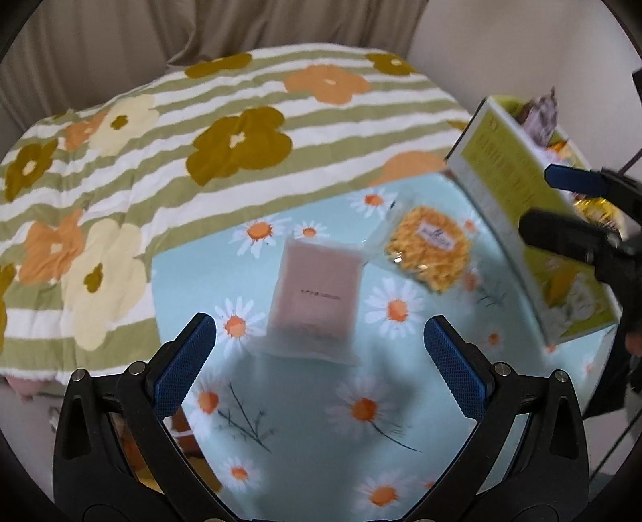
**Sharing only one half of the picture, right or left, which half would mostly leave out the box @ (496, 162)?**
left

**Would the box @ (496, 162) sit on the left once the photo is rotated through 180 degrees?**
yes

